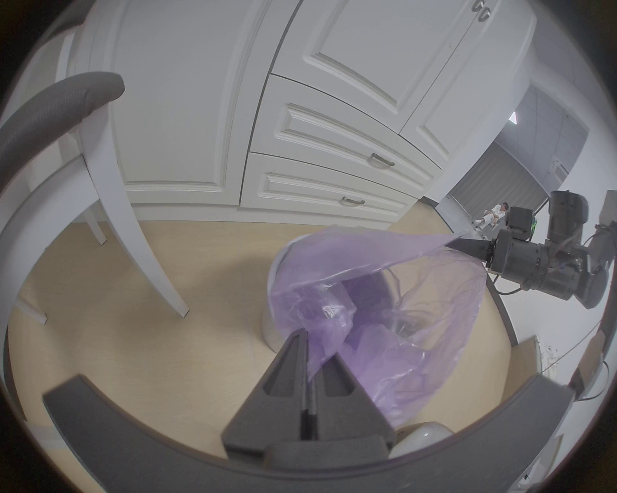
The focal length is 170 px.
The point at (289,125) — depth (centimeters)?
33.2 cm
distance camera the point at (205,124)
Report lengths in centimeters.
26.9 cm
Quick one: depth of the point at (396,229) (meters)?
1.029 m
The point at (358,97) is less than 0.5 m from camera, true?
Yes
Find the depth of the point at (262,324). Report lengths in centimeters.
38.0 cm
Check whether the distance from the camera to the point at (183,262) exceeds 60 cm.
No
